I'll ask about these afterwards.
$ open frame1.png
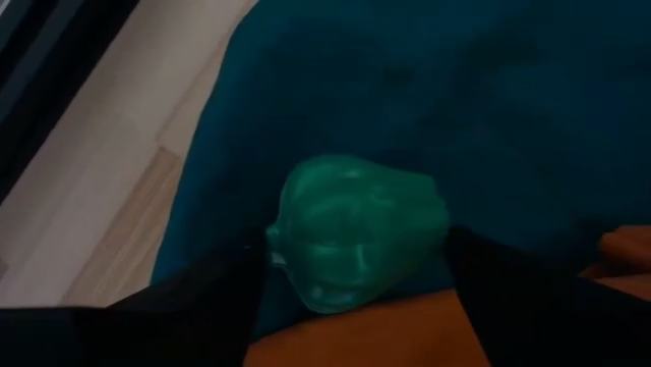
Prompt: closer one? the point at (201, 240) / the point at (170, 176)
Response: point at (201, 240)

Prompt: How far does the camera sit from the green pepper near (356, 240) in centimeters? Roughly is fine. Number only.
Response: 9

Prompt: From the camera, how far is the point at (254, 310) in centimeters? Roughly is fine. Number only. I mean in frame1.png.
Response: 9

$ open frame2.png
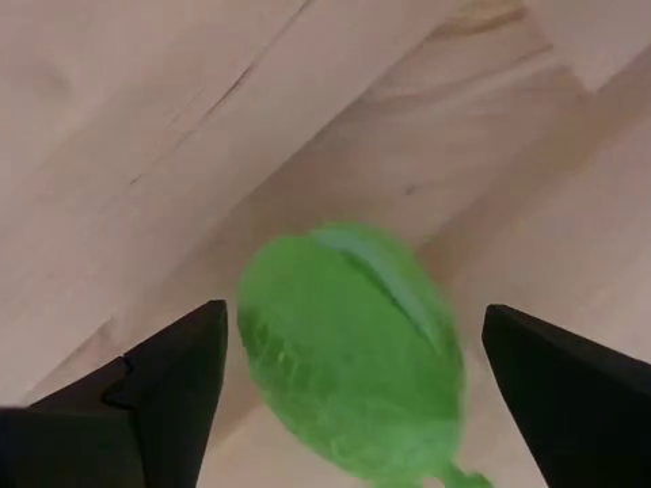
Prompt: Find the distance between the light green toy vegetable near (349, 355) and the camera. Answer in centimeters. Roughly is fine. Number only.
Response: 10

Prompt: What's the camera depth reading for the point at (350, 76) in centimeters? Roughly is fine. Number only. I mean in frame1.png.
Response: 12

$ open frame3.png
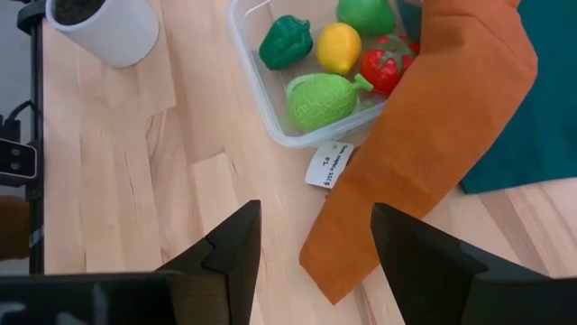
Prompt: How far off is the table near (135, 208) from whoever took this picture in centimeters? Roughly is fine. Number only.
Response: 32

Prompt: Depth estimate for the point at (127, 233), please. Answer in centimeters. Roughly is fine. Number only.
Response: 32

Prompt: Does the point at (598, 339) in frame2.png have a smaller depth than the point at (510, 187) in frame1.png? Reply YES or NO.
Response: NO

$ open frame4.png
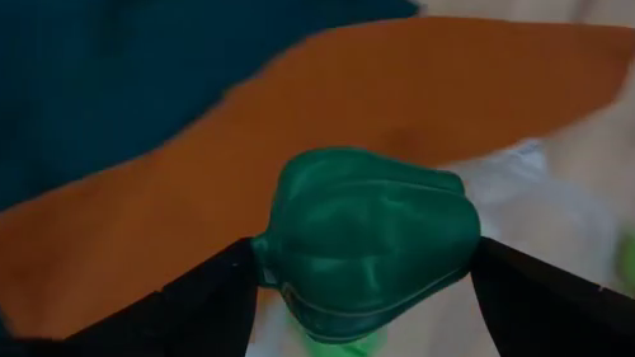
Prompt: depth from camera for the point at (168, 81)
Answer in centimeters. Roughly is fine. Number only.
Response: 24

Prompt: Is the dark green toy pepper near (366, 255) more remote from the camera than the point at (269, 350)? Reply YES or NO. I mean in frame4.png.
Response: NO

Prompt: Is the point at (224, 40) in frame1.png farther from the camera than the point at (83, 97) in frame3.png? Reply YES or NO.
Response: NO

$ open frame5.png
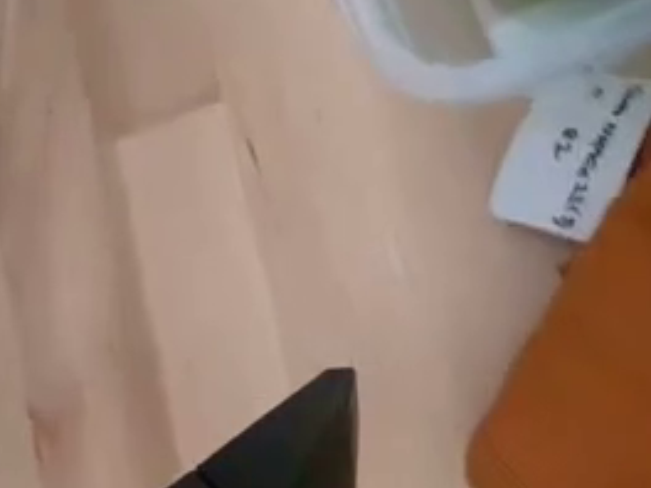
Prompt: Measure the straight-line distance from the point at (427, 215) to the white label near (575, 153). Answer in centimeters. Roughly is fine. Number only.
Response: 5

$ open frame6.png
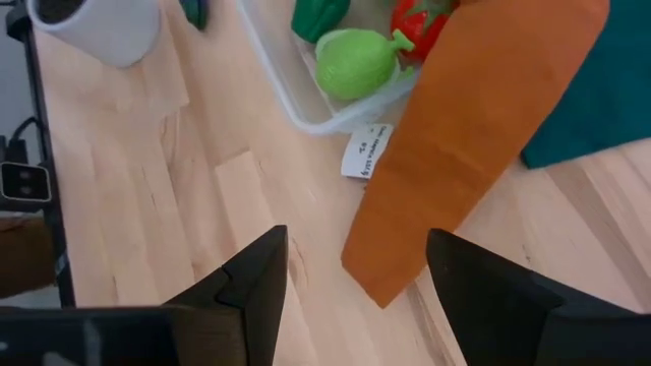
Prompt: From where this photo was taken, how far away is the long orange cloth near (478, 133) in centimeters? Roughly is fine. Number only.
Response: 20

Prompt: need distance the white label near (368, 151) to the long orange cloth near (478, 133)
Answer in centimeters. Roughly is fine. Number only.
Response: 9

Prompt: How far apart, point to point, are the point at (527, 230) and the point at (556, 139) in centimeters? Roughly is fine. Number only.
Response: 7

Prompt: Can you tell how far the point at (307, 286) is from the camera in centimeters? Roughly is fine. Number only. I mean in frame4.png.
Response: 9

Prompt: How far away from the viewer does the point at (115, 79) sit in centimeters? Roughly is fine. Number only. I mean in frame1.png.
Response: 12

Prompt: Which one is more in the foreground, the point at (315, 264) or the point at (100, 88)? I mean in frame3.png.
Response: point at (315, 264)

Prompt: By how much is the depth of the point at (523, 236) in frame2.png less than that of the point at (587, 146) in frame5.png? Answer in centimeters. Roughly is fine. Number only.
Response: 7

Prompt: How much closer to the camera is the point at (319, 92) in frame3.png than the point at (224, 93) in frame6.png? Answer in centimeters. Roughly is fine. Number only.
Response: 8

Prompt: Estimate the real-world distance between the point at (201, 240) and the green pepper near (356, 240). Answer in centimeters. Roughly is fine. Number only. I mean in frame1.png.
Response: 5

